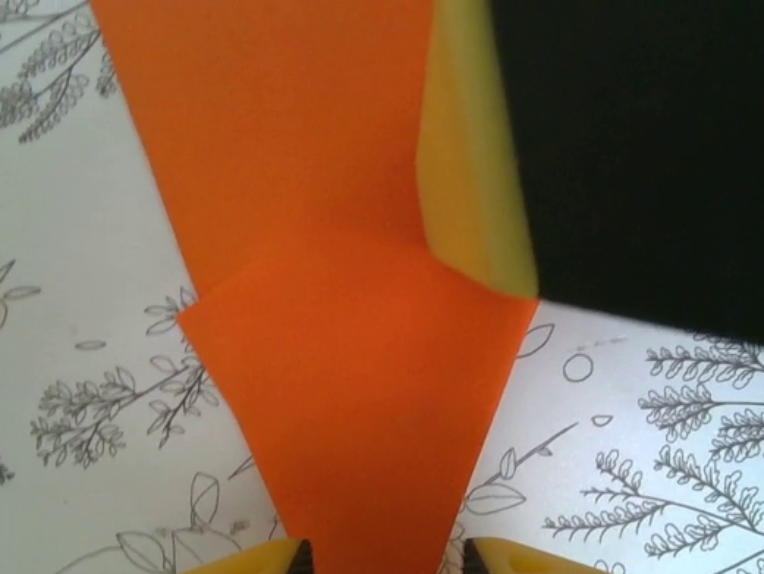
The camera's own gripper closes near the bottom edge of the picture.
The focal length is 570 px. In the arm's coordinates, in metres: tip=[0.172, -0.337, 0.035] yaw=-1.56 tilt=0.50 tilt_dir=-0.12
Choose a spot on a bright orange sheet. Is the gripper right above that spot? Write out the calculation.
Bright orange sheet: pixel (358, 360)
Going straight down, the gripper lands at: (380, 529)
Error right in the picture: about -0.004 m
Error up in the picture: about 0.034 m
Picture right, in the arm's axes = (cos(yaw), sin(yaw)) = (cos(-1.56), sin(-1.56)) = (0.011, -1.000)
Picture up, in the arm's axes = (-sin(yaw), cos(yaw)) = (1.000, 0.011)
Move = error right * picture right + error up * picture up = -0.004 * (0.011, -1.000) + 0.034 * (1.000, 0.011) = (0.034, 0.004) m
Goal = tip + move = (0.172, -0.337) + (0.034, 0.004) = (0.206, -0.333) m
Length of the move = sqrt(0.034^2 + 0.004^2) = 0.034 m
Lined up (within 0.02 m)? 0.034 >= 0.02, so no
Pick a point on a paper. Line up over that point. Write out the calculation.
Paper: pixel (604, 407)
Going straight down, the gripper lands at: (380, 529)
Error right in the picture: about 0.047 m
Error up in the picture: about 0.023 m
Picture right, in the arm's axes = (cos(yaw), sin(yaw)) = (cos(-1.56), sin(-1.56)) = (0.011, -1.000)
Picture up, in the arm's axes = (-sin(yaw), cos(yaw)) = (1.000, 0.011)
Move = error right * picture right + error up * picture up = 0.047 * (0.011, -1.000) + 0.023 * (1.000, 0.011) = (0.024, -0.047) m
Goal = tip + move = (0.172, -0.337) + (0.024, -0.047) = (0.196, -0.384) m
Length of the move = sqrt(0.024^2 + (-0.047)^2) = 0.053 m
Lined up to begin with (within 0.02 m)? 0.053 >= 0.02, so no
